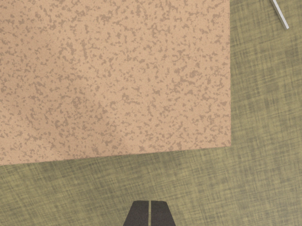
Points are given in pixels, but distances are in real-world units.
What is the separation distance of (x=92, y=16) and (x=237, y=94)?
139mm

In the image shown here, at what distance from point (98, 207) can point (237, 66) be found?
176 mm

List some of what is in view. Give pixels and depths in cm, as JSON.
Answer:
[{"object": "box", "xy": [113, 78], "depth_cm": 9.9}]

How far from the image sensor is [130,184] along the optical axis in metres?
0.222

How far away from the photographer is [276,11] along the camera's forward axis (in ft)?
0.571

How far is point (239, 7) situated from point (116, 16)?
120 millimetres

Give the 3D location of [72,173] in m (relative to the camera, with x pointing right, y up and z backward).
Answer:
(-0.071, -0.054, -0.220)

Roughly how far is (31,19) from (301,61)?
0.185 metres

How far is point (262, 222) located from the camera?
230 mm

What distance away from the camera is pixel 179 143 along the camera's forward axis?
0.350ft

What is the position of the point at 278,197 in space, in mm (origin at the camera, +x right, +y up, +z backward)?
(115, -76, -222)

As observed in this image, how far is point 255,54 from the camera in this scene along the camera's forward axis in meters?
0.185

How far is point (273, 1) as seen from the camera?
17.1 centimetres

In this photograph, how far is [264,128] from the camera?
202 mm

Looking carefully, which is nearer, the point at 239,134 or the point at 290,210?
the point at 239,134

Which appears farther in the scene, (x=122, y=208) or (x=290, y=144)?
(x=122, y=208)

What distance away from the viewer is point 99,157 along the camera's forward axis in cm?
21.5
